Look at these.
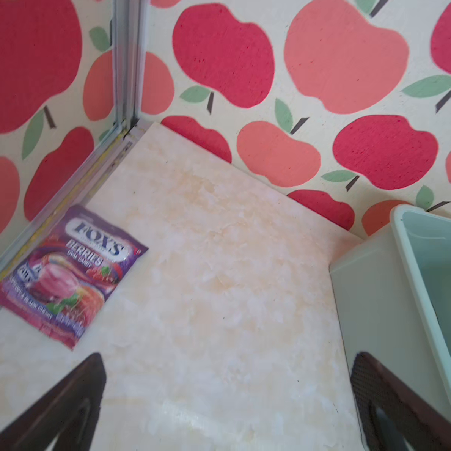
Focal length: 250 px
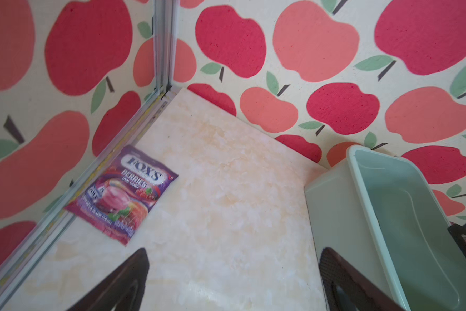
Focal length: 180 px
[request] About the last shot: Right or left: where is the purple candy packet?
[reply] Left.
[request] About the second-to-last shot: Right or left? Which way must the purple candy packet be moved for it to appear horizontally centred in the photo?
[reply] Right.
